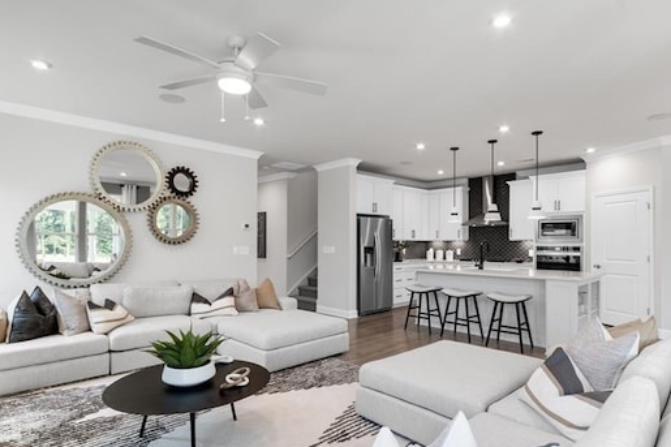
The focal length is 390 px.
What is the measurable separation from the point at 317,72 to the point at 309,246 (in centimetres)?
536

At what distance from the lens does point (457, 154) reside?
6096mm

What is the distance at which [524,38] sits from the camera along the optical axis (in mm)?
2594

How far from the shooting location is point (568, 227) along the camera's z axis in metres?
6.40

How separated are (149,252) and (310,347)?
2.45 meters

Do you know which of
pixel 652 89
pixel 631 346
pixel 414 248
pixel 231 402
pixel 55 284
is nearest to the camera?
pixel 631 346

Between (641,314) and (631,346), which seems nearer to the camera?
(631,346)

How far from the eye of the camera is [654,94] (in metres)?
3.50

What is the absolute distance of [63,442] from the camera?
254 centimetres

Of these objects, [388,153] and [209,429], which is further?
[388,153]

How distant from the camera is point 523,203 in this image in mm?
7198

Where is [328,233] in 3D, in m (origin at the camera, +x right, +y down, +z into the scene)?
(-0.10, 0.19, 6.88)

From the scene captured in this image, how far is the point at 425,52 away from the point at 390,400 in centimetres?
243

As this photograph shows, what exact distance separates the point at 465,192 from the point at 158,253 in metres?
6.03

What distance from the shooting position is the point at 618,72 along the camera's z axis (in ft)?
10.0

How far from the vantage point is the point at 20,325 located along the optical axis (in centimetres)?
351

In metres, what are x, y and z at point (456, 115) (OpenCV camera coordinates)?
(1.32, -1.17, 4.21)

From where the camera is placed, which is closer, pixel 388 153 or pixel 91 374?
pixel 91 374

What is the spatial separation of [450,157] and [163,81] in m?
4.36

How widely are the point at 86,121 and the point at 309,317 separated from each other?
3.32 metres

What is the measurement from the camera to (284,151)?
19.8ft

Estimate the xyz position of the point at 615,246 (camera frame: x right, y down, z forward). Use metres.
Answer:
(4.13, 0.35, 5.60)

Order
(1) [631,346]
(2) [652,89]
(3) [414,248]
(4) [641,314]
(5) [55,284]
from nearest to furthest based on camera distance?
(1) [631,346] < (2) [652,89] < (5) [55,284] < (4) [641,314] < (3) [414,248]
